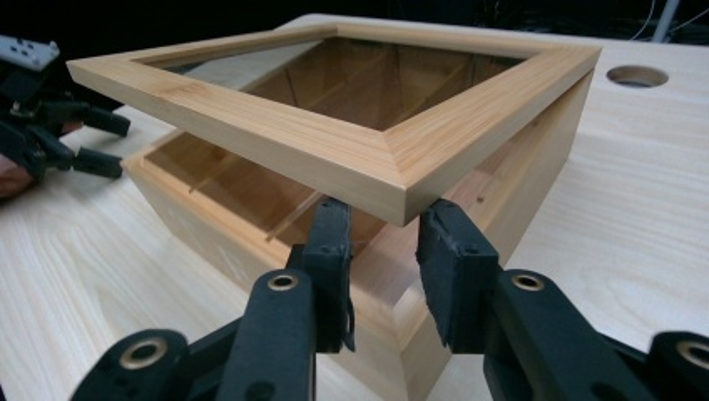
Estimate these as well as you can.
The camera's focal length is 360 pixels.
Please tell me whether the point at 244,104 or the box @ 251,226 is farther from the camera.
The box @ 251,226 lies farther out.
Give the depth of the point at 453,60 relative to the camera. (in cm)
Somewhere near 28.4 centimeters.
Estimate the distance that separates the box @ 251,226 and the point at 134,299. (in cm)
About 14.3 centimeters apart.
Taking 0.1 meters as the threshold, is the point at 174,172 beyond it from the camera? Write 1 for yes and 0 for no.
1
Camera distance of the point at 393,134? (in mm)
It's roughly 104 millimeters from the lens.
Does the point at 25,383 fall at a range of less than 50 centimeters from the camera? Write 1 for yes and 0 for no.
1
